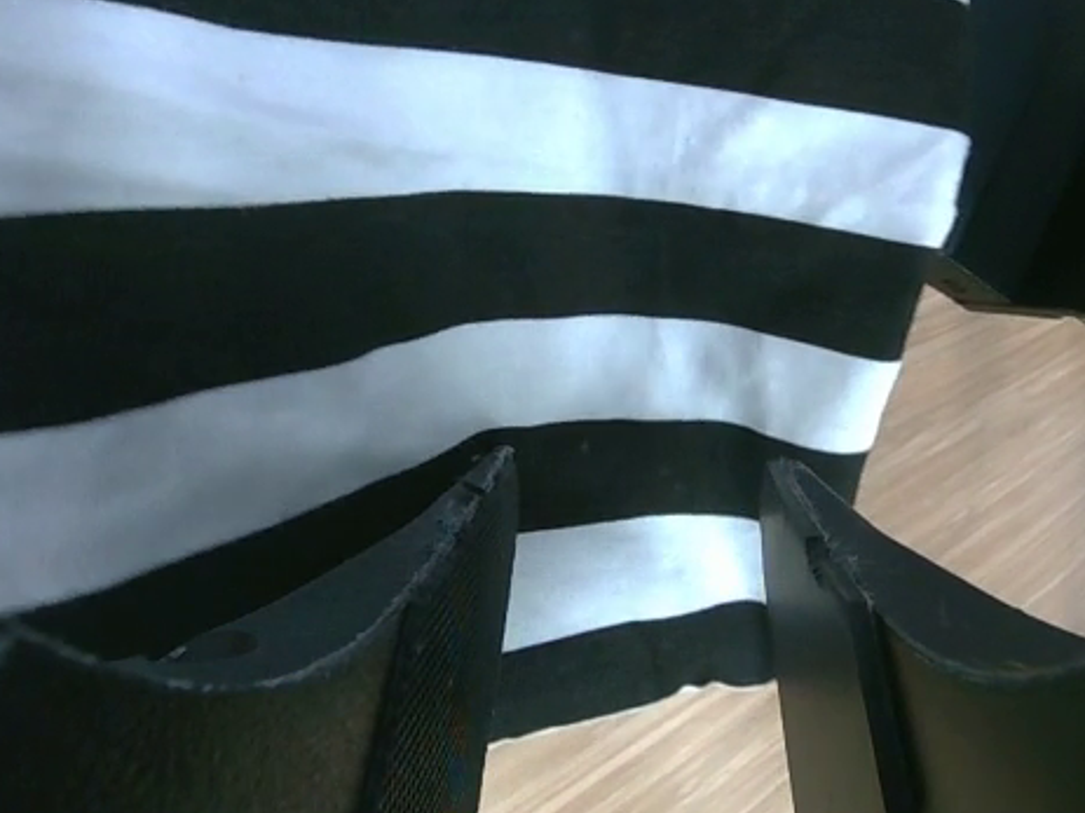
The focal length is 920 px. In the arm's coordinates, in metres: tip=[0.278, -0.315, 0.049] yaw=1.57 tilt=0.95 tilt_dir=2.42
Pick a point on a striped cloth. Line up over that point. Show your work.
Striped cloth: pixel (373, 139)
Where the gripper would land: (627, 472)
Error right in the image ≈ -0.041 m
Error up in the image ≈ 0.052 m
Image right, in the arm's axes = (cos(yaw), sin(yaw)) = (cos(1.57), sin(1.57)) = (0.001, 1.000)
Image up, in the arm's axes = (-sin(yaw), cos(yaw)) = (-1.000, 0.001)
Move = error right · image right + error up · image up = -0.041 · (0.001, 1.000) + 0.052 · (-1.000, 0.001) = (-0.052, -0.041) m
Goal = tip + move = (0.278, -0.315) + (-0.052, -0.041) = (0.226, -0.356) m
Distance to move = √((-0.052)² + (-0.041)²) = 0.066 m
Lined up already (within 0.02 m)? 0.066 ≥ 0.02, so no
